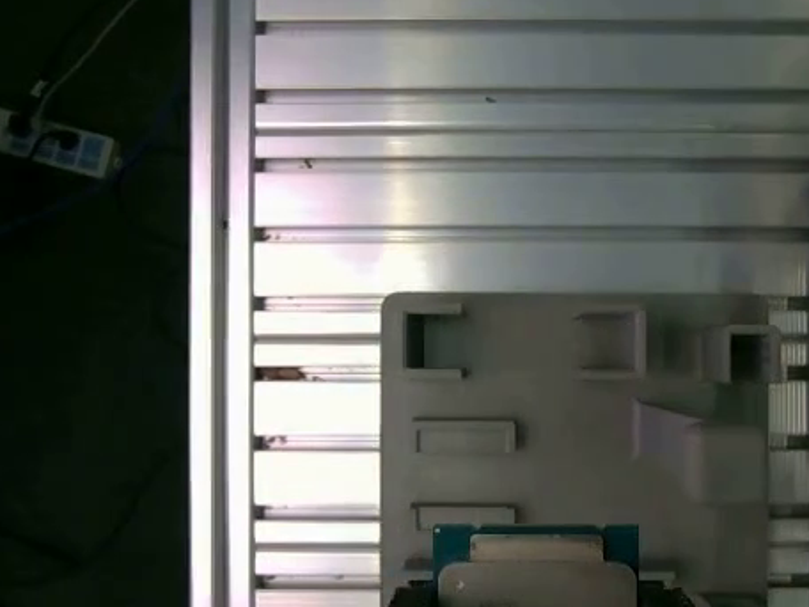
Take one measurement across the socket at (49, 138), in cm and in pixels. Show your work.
Real span ≈ 7.2 cm
Edge pixels: (43, 164), (54, 123)
Span in pixels = √((54 − 43)² + (164 − 123)²) = 42 px
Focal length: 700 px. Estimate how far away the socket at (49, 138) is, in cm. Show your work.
Distance from the camera = focal length × real span ÷ span in pixels = 700 × 7.2 ÷ 42 = 120.0 cm
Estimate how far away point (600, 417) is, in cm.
39.2
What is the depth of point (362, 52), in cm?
40.0
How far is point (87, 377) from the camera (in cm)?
119.0
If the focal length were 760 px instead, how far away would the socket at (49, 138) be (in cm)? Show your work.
Distance from the camera = focal length × real span ÷ span in pixels = 760 × 7.2 ÷ 42 = 130.3 cm
